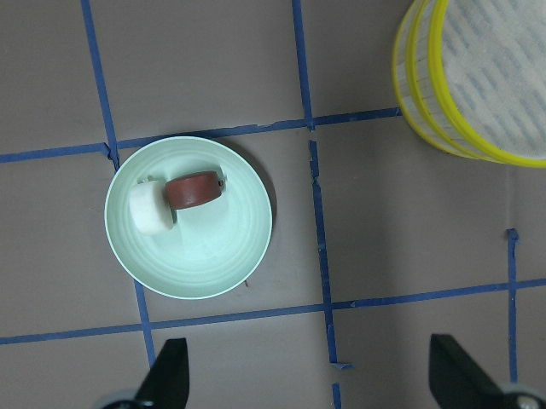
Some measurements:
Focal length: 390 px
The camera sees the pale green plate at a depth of 50.6 cm.
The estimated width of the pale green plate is 20.1 cm.
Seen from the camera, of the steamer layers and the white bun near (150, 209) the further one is the white bun.
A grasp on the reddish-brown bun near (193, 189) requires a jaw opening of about 3.5 cm.
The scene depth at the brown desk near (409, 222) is 50.0 cm.
